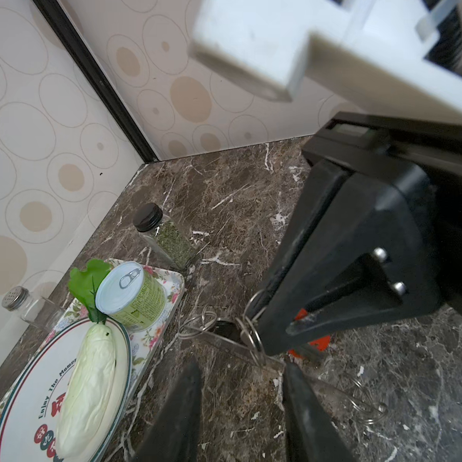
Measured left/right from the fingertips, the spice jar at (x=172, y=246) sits 103 millimeters left.
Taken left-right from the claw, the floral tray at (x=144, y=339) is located 135 millimeters left.
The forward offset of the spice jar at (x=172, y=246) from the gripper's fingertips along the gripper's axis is 278 millimeters.
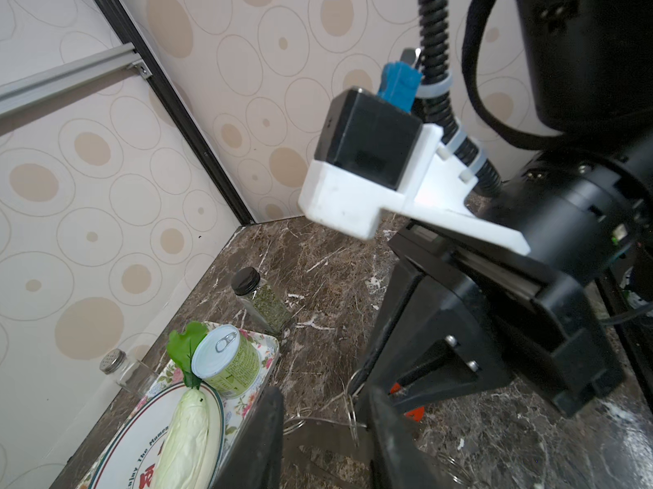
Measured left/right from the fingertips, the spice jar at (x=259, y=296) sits 95 millimeters left.
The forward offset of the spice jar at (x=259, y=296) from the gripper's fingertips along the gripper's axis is 270 millimeters.
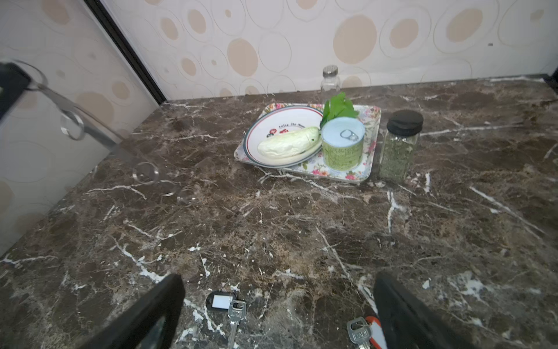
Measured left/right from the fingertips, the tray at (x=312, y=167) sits 66 millimeters right.
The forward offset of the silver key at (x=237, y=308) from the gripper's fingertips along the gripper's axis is 100 millimeters.
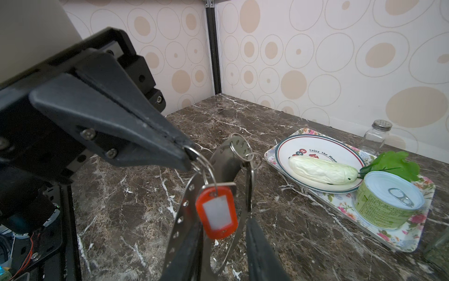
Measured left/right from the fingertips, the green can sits 266 millimeters right.
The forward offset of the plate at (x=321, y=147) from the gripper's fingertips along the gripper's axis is 323 millimeters.
